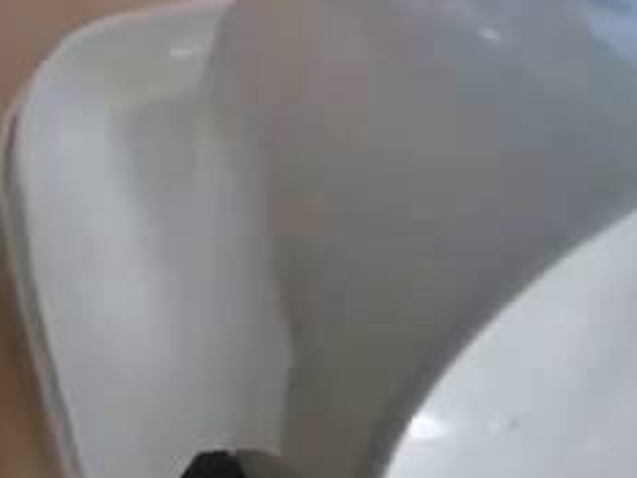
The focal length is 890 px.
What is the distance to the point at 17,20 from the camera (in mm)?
254

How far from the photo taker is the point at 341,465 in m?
0.077

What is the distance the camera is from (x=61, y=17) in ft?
0.854

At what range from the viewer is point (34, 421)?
23.2 cm

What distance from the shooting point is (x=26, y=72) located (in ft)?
0.834
